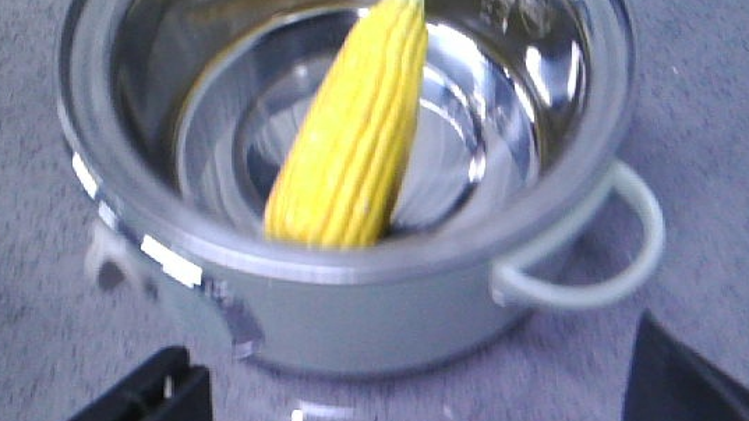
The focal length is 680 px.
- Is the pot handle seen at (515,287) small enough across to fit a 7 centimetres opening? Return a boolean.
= true
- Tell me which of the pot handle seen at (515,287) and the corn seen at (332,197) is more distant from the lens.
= corn
